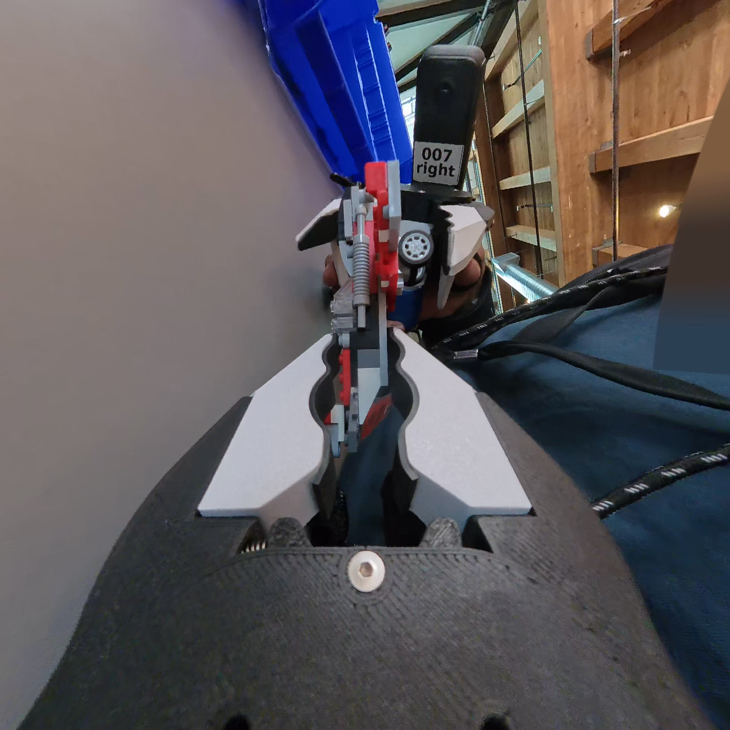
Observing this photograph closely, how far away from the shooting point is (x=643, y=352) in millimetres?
207

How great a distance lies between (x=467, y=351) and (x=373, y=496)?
0.515 ft

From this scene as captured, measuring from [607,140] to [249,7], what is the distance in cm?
543.5

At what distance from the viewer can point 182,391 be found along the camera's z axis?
0.357ft

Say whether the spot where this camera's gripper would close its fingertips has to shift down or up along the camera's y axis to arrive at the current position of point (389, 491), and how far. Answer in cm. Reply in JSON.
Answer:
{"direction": "down", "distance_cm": 10.1}

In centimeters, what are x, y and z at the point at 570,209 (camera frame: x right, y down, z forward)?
(286.4, -217.0, 426.8)

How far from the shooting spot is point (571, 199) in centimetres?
422.0

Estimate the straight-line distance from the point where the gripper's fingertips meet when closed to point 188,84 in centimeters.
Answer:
15.3

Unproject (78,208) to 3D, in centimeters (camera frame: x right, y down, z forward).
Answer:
(-8.4, -4.6, 9.0)

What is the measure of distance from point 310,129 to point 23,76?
1.062 ft

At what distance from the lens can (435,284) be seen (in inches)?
8.97

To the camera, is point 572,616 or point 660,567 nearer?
point 572,616

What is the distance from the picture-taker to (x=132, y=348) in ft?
0.312

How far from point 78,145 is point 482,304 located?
0.281 m

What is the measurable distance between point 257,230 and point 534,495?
0.190 metres

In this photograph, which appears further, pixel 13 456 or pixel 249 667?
pixel 13 456

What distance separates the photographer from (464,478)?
2.73 inches

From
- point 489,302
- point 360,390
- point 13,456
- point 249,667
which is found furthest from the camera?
point 489,302

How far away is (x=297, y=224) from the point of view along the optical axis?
0.248 m

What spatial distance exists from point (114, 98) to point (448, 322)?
0.889 ft

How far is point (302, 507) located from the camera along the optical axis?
70mm

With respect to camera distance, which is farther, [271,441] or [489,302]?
[489,302]

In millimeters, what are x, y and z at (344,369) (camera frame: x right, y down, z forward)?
(-9, 2, 135)

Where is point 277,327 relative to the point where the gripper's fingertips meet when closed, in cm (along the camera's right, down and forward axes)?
(-5.2, -0.6, 2.9)

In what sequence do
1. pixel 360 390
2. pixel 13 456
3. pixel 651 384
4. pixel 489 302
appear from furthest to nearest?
pixel 489 302 > pixel 651 384 > pixel 360 390 > pixel 13 456

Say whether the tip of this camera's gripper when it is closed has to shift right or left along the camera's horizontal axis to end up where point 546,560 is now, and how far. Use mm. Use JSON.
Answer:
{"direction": "right", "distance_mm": 33}

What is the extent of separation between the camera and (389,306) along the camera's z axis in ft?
0.485
